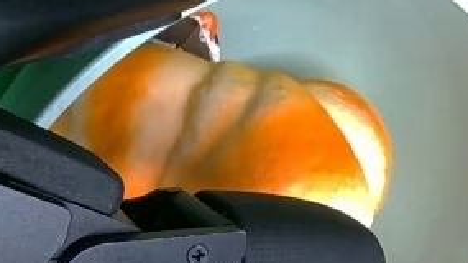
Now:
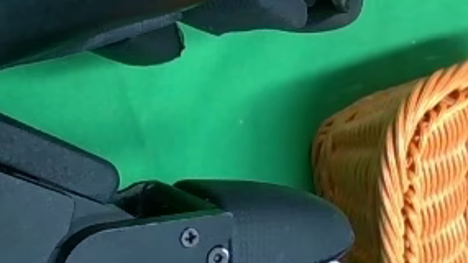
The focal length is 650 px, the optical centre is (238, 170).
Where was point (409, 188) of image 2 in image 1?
out of view
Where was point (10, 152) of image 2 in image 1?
on the gripper
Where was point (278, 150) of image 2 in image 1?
out of view
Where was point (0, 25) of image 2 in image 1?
on the gripper
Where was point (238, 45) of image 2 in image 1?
out of view
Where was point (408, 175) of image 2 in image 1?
out of view
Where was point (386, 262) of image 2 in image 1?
out of view
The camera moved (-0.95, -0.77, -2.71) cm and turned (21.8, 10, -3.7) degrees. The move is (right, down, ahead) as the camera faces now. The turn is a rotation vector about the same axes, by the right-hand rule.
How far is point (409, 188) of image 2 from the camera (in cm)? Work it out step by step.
Match in image 1: out of view, so can't triangulate
Estimated depth: about 25.4 cm
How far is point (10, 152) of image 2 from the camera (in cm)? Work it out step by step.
Match in image 1: it moves with the camera, so can't triangulate
Estimated depth: about 11.6 cm
